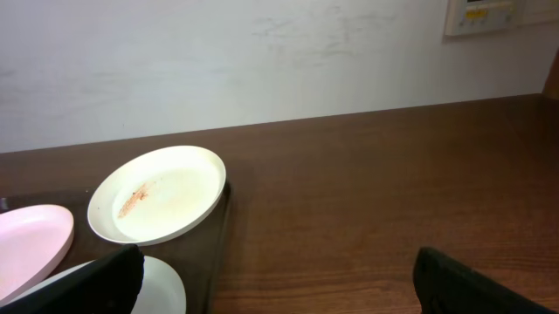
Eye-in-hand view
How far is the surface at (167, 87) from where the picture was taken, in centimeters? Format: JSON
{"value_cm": 58.6}
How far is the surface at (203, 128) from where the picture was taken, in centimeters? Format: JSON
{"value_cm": 63.5}
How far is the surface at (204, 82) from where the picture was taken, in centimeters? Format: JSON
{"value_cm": 58.2}
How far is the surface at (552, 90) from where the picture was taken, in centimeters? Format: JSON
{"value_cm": 58.9}
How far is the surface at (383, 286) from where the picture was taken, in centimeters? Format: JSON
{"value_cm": 26.5}
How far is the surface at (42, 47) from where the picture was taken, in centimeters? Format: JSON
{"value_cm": 54.0}
